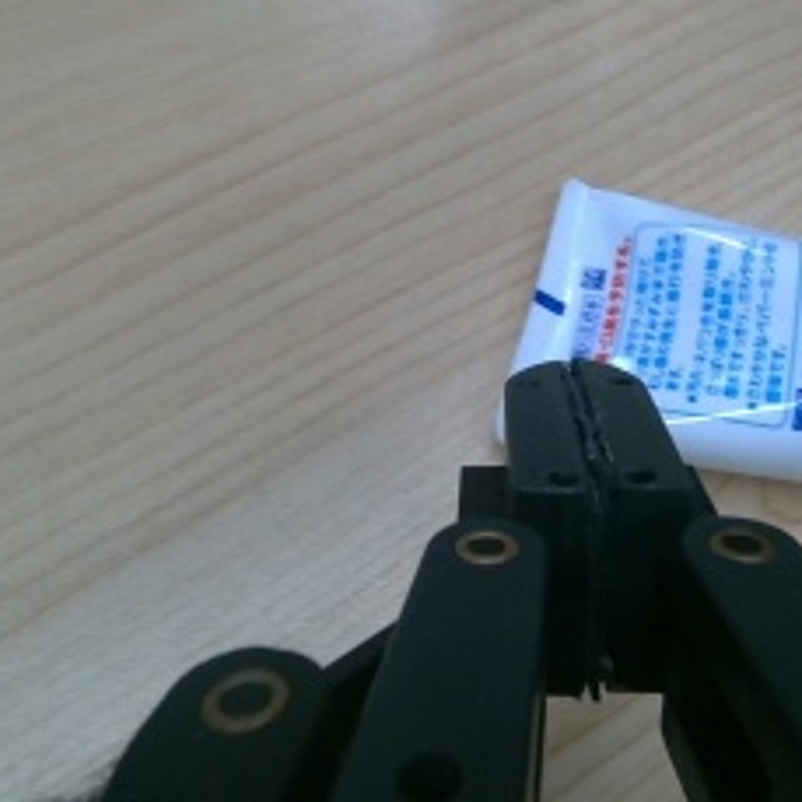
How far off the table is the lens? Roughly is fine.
14 cm
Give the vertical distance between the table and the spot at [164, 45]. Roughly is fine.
0 cm
